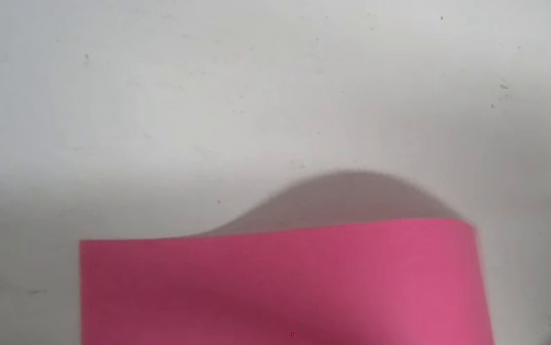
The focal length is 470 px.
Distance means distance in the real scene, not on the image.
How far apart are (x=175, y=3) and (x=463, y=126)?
10.5cm

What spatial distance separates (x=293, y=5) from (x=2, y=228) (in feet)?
0.32

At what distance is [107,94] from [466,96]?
0.411 ft

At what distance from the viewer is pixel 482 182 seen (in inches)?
6.55

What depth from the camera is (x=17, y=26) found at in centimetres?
10.6

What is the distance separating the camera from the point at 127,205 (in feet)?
0.35

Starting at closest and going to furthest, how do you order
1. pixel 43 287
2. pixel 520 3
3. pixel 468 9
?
pixel 43 287 → pixel 468 9 → pixel 520 3

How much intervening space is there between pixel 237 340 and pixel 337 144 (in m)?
0.06

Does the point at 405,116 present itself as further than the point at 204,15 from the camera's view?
Yes

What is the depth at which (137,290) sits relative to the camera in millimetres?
100

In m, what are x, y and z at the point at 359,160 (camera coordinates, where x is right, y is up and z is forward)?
(0.025, 0.003, 0.141)

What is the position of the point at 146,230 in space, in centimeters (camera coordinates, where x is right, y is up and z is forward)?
(-2.9, -1.2, 10.7)

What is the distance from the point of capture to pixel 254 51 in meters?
0.13

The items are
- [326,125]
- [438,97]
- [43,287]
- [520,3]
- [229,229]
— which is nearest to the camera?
[43,287]

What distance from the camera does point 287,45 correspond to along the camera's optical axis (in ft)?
0.46

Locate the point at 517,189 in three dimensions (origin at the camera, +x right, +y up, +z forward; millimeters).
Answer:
(92, -6, 175)

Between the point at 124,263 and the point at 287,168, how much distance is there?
4.9 cm

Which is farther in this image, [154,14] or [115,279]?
[154,14]

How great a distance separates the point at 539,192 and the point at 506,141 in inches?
0.94

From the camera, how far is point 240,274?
107 mm

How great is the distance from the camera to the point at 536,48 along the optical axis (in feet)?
0.68

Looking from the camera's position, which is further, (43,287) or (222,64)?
(222,64)

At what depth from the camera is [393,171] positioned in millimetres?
147
